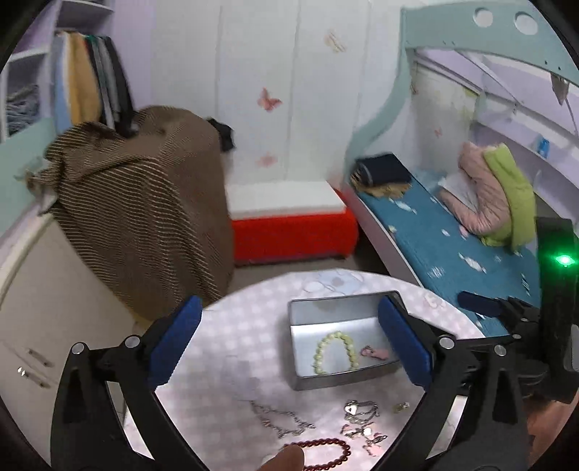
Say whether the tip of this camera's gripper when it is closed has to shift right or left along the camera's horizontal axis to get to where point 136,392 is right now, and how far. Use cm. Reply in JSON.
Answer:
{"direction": "left", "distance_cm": 4.6}

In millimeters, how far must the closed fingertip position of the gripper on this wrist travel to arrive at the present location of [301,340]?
171

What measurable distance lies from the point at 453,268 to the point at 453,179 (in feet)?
2.185

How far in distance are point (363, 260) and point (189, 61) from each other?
60.09 inches

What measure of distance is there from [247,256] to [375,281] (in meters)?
0.898

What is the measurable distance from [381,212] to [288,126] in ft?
2.208

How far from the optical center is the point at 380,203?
1103 mm

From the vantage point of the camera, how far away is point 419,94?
41.55 inches

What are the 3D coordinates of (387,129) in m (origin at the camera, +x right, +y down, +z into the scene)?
(0.608, -0.649, 1.192)

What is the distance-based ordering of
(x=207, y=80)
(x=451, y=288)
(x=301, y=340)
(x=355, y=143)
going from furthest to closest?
(x=355, y=143) → (x=207, y=80) → (x=451, y=288) → (x=301, y=340)

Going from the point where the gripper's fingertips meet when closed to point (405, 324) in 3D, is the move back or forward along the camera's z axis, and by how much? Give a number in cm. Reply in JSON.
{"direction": "back", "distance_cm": 5.0}

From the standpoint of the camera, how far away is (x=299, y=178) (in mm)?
1340

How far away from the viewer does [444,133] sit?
1.239 meters

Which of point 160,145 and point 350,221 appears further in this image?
point 350,221

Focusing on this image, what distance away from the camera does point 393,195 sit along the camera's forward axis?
1.146 m

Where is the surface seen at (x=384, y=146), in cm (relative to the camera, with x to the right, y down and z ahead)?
(61.3, -56.0, 126.9)

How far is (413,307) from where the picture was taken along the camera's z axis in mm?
308

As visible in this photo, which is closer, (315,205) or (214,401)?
(214,401)

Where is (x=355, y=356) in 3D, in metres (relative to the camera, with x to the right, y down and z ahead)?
(0.084, 0.158, 0.247)

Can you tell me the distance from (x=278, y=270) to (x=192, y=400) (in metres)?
1.069

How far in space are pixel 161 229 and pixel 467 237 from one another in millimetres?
1355

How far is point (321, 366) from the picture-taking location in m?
0.237

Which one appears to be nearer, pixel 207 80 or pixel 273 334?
pixel 273 334

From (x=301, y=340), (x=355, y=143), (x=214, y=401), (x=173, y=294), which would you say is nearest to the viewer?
(x=214, y=401)

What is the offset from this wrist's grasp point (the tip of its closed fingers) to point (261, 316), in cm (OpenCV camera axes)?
(-4.0, 8.2, 16.5)

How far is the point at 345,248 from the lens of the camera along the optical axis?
1287mm

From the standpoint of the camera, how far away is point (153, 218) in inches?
18.56
